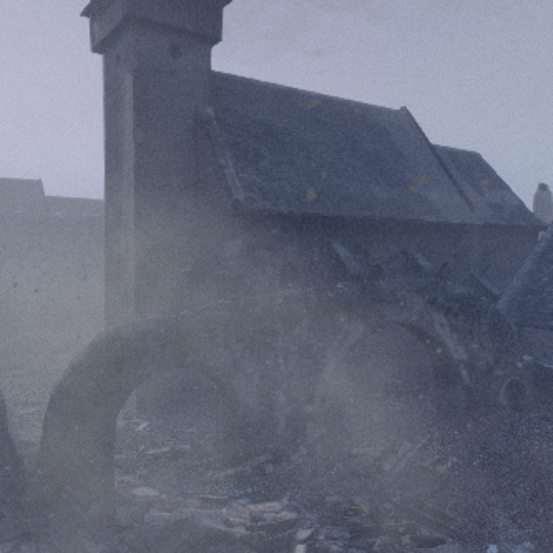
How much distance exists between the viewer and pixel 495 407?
1829 centimetres

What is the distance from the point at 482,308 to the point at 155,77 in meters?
13.7

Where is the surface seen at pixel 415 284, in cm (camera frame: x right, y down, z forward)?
(424, 22, 1631)

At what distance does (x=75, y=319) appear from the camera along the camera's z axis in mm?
36559

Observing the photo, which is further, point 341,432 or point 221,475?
point 341,432

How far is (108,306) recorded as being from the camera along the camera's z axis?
20436mm

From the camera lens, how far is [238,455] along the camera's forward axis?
13325mm

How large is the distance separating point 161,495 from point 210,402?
6.55 meters

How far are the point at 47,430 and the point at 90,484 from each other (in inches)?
61.0

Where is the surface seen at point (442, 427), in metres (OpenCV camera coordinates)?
(5.24, 4.74, 17.10)

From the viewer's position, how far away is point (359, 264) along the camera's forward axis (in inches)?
822

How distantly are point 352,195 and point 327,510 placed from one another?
12939 mm

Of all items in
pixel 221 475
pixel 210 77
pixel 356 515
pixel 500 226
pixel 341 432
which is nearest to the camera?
pixel 356 515

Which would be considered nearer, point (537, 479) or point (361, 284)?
point (537, 479)

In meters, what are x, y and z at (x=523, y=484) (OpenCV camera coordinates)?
(5.74, 4.80, 12.66)

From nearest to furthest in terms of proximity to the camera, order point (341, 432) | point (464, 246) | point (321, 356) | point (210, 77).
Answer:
point (321, 356) < point (341, 432) < point (210, 77) < point (464, 246)

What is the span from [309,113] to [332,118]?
4.38 ft

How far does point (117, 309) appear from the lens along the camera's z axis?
773 inches

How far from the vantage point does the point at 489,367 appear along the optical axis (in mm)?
18066

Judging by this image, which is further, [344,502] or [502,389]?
[502,389]

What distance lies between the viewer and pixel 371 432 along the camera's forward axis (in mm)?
16330

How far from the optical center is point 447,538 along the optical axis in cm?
1045

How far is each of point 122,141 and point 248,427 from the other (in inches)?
449
